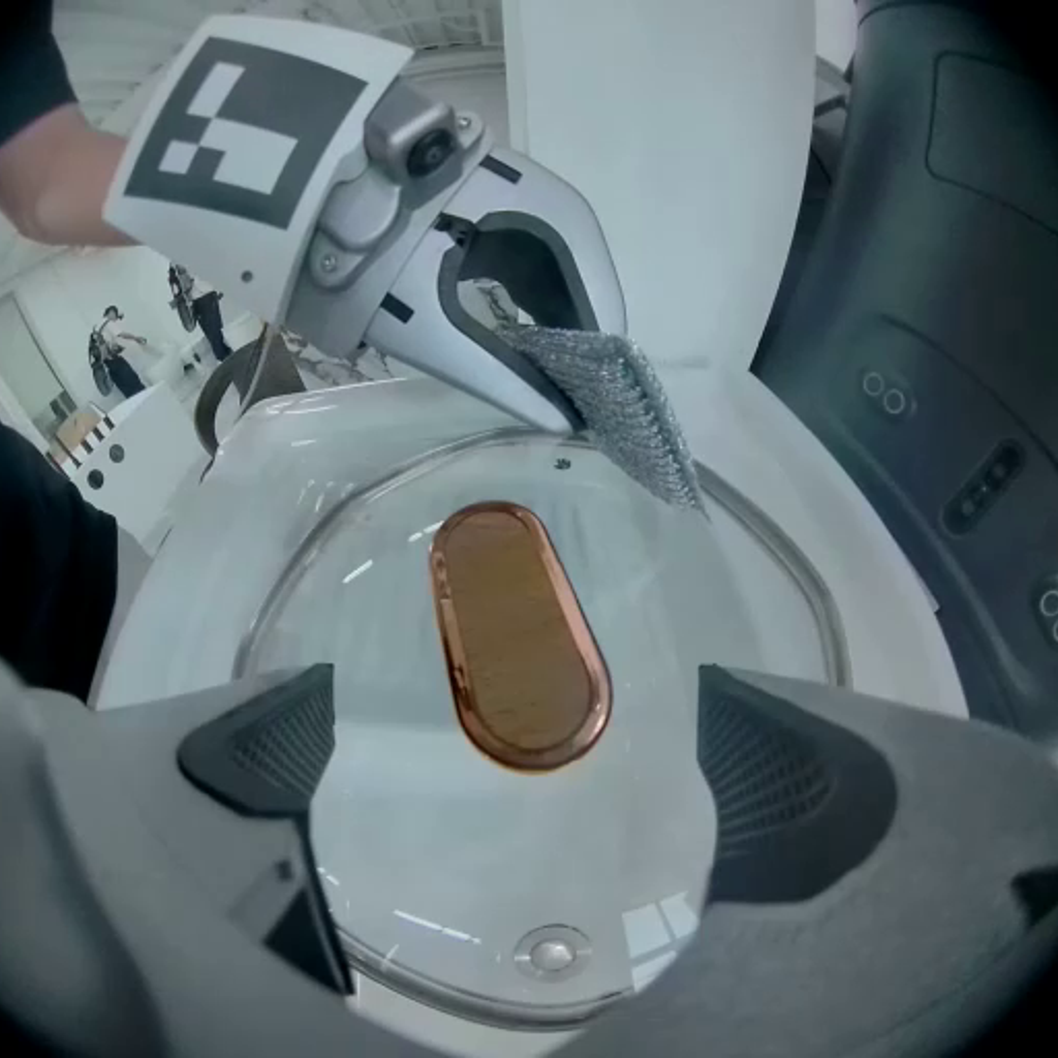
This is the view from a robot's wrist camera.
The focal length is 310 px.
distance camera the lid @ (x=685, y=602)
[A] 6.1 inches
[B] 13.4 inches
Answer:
A
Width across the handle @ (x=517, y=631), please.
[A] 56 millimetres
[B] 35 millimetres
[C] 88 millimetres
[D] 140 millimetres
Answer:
B
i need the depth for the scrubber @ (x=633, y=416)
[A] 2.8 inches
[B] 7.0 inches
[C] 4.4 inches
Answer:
C
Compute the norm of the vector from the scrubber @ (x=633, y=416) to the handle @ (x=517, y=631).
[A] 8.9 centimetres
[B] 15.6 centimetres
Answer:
A
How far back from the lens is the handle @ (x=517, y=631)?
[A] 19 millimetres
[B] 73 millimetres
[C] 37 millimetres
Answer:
B
